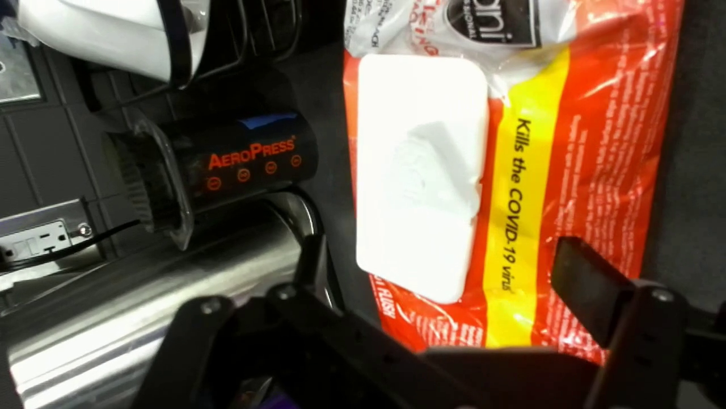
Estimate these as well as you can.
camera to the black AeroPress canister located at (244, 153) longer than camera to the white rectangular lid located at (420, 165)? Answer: Yes.
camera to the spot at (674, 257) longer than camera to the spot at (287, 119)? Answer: No.
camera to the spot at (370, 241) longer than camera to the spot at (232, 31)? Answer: No.
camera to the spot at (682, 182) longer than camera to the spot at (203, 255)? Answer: No.
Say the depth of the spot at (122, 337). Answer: 31.0 cm.
